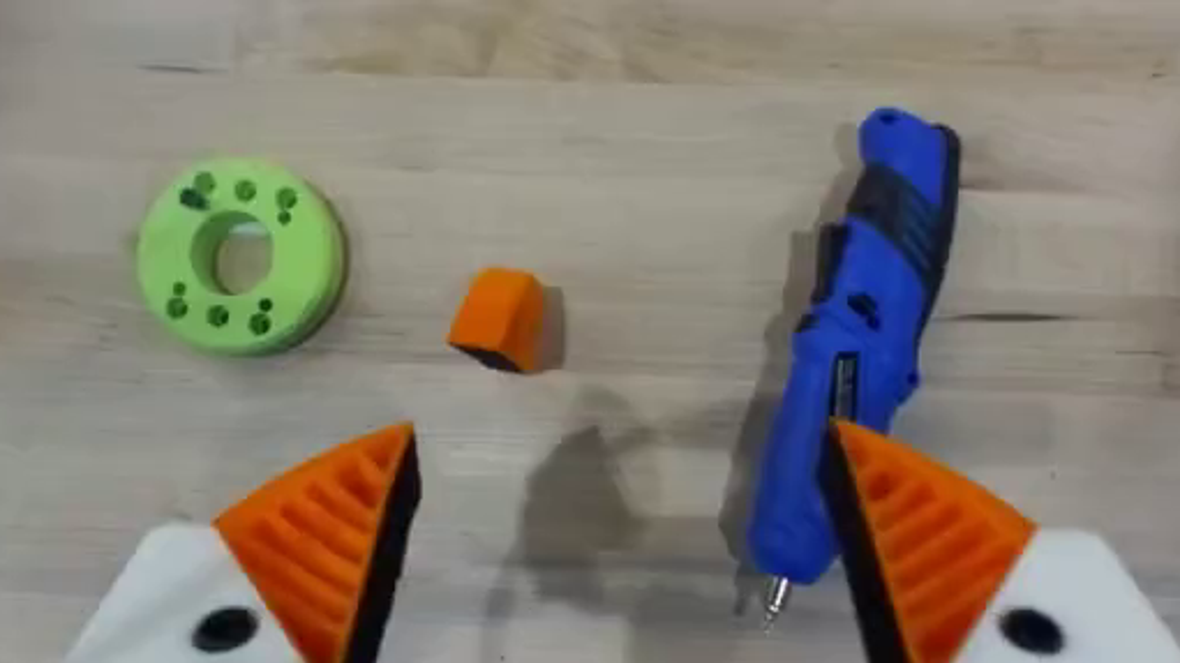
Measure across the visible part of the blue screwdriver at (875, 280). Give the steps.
Actual size: about 19.9 cm
Edges: (794, 580), (920, 119)
Apparent size = sqrt((920 - 794)^2 + (580 - 119)^2) = 478 px
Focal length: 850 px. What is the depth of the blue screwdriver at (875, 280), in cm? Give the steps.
Distance from the camera = focal length * actual size / apparent size = 850 * 19.9 / 478 = 35.4 cm
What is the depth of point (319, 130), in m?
0.40
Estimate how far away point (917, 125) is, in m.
0.35
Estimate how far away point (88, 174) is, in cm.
40.2
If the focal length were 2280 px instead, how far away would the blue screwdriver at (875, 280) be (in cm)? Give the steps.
Distance from the camera = focal length * actual size / apparent size = 2280 * 19.9 / 478 = 94.9 cm
